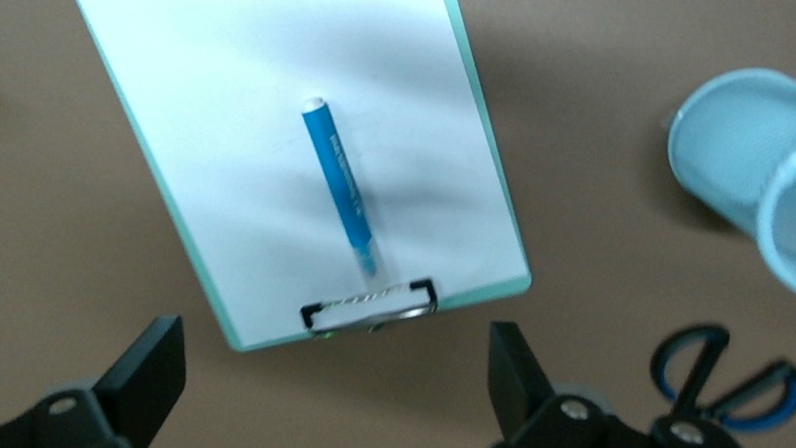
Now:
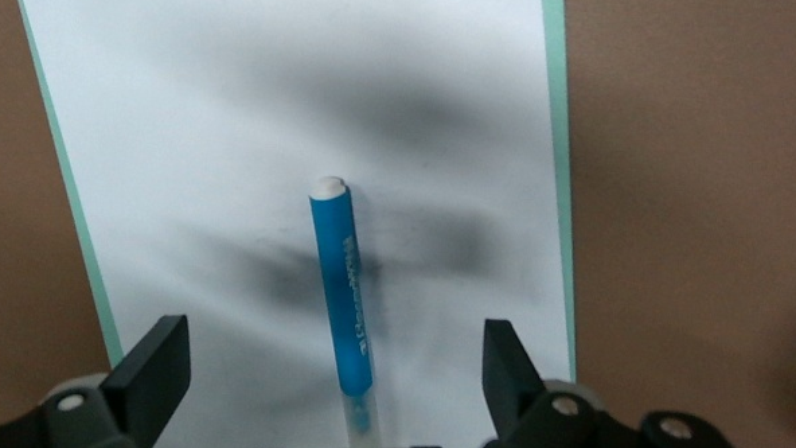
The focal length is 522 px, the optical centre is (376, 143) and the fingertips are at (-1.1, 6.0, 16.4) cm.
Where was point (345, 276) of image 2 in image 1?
[336, 161]
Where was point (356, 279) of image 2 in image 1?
[345, 163]
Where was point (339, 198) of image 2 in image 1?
[320, 109]
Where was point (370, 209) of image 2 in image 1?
[344, 115]
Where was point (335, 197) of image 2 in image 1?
[317, 109]
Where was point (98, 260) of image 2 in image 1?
[172, 191]
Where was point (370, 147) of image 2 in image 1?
[335, 72]
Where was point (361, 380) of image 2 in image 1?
[362, 234]
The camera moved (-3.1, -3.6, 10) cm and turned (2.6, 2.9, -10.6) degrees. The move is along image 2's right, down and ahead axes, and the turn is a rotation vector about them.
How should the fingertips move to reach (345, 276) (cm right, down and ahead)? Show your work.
Same point in image 1: (336, 161)
Lens distortion: small
Without the rotation = (336, 161) rotated by (-2.6, -2.9, 10.6) degrees = (304, 175)
Disparity in y = 175 - 276 = -101 px
Pixels from centre = 175 - 143 = 32 px
Depth = (focal length * move down - pixels from centre * move ahead) / disparity = (522 * (-3.6) - 32 * 10) / (-101) = (-1879.2 - 320) / (-101) = -2199.2 / (-101) = 21.8 cm
Right of the camera = (x - centre x) * depth / focal length = (345 - 376) * 21.8 / 522 = -1.3 cm
Down from the camera = (y - centre y) * depth / focal length = (276 - 143) * 21.8 / 522 = 5.6 cm
Offset = (right, down, depth) - fingertips = (-1.3, 5.6, 21.8) - (-1.1, 6.0, 16.4) = (-0.2, -0.4, 5.4) cm
Would the fingertips close on that exact spot? no
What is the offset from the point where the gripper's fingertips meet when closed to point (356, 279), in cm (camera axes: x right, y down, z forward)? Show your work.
Same point in image 1: (345, 163)
Lens distortion: small
Without the rotation = (345, 163) rotated by (-2.6, -2.9, 10.6) degrees = (313, 178)
Disparity in y = 178 - 279 = -101 px
Pixels from centre = 178 - 143 = 35 px
Depth = (focal length * move down - pixels from centre * move ahead) / disparity = (522 * (-3.6) - 35 * 10) / (-101) = (-1879.2 - 350) / (-101) = -2229.2 / (-101) = 22.1 cm
Right of the camera = (x - centre x) * depth / focal length = (356 - 376) * 22.1 / 522 = -0.8 cm
Down from the camera = (y - centre y) * depth / focal length = (279 - 143) * 22.1 / 522 = 5.8 cm
Offset = (right, down, depth) - fingertips = (-0.8, 5.8, 22.1) - (-1.1, 6.0, 16.4) = (0.3, -0.2, 5.7) cm
Would the fingertips close on that exact spot? no
